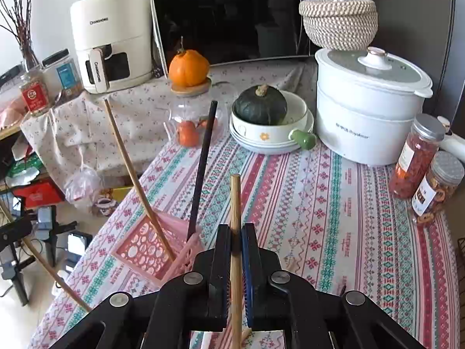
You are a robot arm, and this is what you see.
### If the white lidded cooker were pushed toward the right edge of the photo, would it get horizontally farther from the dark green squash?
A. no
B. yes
B.

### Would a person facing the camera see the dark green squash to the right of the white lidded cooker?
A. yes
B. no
A.

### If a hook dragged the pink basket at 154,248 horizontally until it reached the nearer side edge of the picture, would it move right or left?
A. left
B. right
A.

